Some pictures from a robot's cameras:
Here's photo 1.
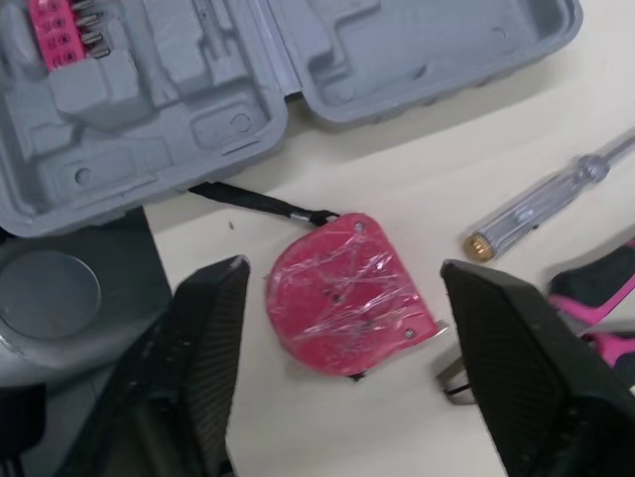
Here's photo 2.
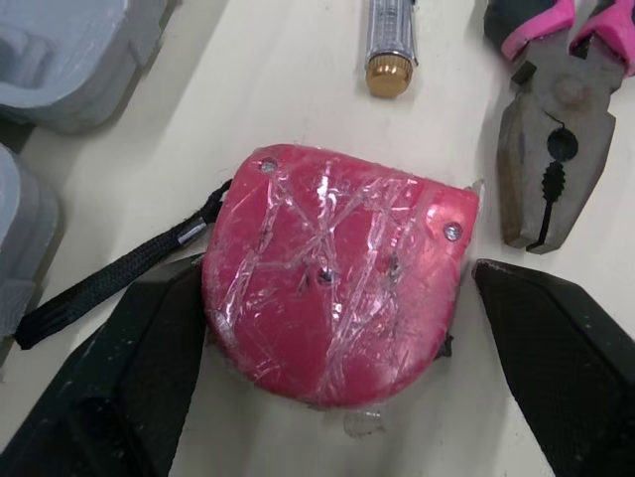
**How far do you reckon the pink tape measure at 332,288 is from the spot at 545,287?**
4.1 cm

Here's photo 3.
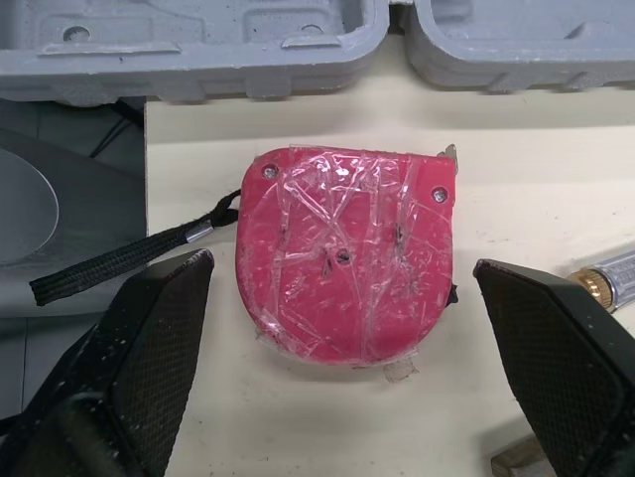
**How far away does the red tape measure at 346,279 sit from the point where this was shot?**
9.2 cm

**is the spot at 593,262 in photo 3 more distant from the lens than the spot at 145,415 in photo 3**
yes

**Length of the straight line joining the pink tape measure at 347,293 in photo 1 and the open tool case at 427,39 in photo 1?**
11.5 cm

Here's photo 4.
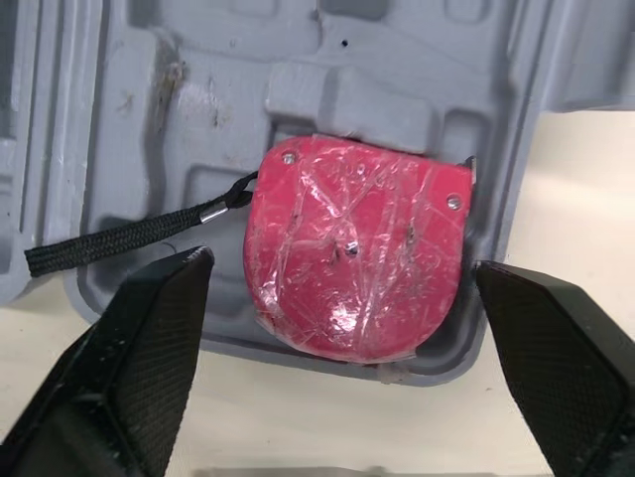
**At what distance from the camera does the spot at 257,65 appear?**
11.0 cm

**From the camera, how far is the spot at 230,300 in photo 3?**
10.7 cm

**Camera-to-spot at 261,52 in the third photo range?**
9.7 cm

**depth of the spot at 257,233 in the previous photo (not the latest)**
9.3 cm

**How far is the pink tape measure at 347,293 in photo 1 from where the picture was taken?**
14.8 cm

